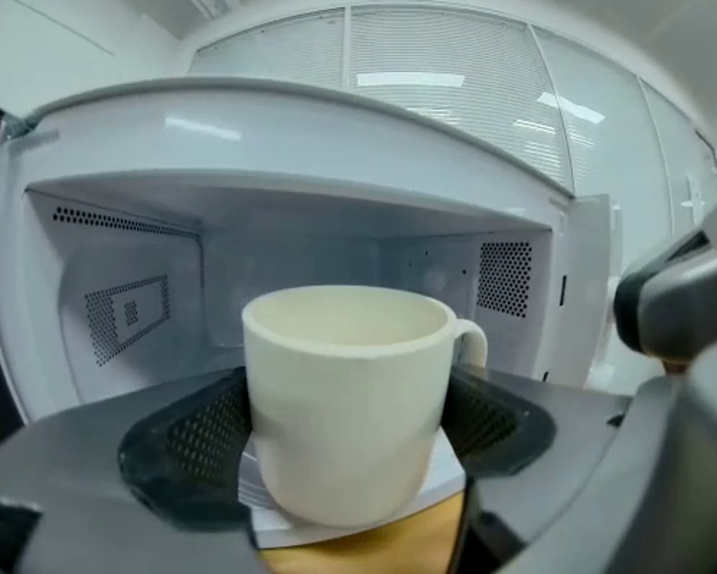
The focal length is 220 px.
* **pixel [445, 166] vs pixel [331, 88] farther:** pixel [445, 166]
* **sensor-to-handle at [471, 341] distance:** 0.099m
